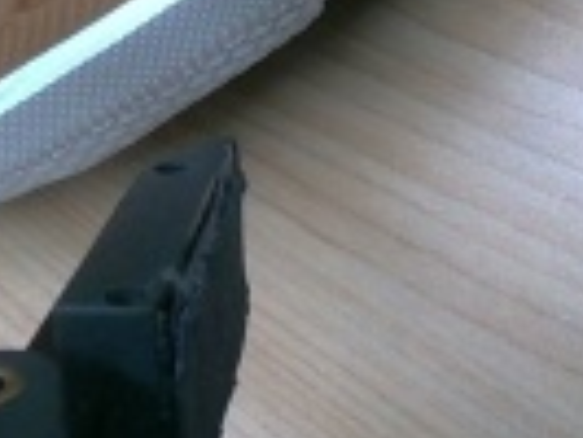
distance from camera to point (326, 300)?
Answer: Somewhere near 16.3 centimetres.
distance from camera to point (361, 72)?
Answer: Somewhere near 17.5 centimetres.
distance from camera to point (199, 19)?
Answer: Somewhere near 12.5 centimetres.
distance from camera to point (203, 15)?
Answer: Somewhere near 12.4 centimetres.
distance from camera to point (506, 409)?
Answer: Somewhere near 15.2 centimetres.
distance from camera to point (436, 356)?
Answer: Somewhere near 15.7 centimetres.
